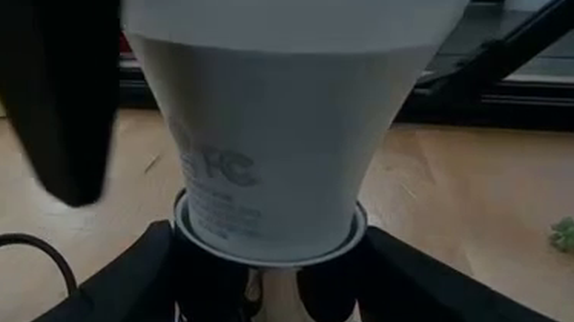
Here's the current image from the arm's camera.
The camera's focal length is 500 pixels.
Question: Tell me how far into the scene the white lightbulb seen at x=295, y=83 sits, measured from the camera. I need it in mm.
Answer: Around 65 mm.

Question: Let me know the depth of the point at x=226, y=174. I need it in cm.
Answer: The depth is 7.7 cm.

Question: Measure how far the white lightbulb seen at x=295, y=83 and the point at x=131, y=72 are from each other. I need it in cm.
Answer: It comes to 40.0 cm.

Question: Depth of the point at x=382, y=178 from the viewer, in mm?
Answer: It's about 300 mm away.

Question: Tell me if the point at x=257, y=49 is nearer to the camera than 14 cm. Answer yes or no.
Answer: Yes.

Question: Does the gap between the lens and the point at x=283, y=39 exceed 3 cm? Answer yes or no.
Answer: Yes.

